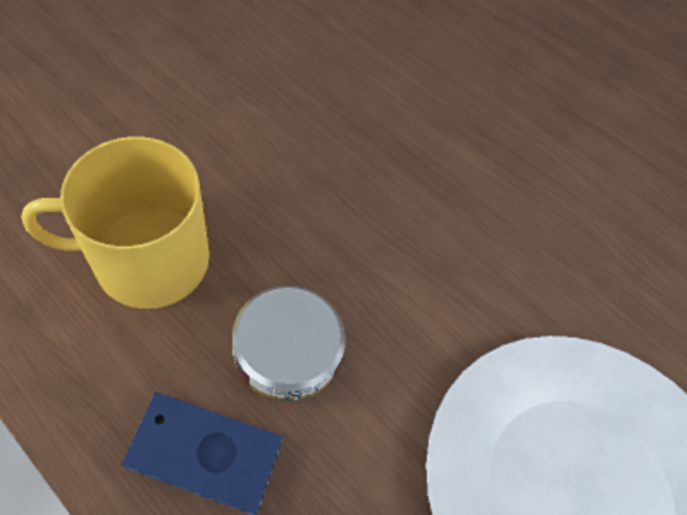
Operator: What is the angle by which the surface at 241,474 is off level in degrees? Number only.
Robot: 1
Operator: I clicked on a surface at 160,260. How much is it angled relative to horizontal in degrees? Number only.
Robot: 90
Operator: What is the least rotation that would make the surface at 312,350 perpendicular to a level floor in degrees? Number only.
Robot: 90
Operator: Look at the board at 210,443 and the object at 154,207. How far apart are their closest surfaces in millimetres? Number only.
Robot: 74
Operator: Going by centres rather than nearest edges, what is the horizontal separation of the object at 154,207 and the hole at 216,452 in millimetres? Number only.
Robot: 178
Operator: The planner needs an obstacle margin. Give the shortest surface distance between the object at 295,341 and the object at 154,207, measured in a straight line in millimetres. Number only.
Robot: 51
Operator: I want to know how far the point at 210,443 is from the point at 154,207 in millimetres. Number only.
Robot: 214
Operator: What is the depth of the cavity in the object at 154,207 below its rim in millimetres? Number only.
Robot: 92
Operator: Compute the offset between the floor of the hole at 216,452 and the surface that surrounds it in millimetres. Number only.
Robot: 6
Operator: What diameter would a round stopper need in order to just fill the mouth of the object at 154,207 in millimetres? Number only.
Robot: 93
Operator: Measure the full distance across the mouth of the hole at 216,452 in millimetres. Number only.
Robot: 28
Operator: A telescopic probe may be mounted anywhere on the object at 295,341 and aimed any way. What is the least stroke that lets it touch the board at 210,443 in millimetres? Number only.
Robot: 25
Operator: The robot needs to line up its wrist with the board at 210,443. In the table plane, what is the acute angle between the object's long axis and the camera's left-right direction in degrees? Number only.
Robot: 16
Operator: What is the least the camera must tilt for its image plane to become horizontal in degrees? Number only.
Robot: 31
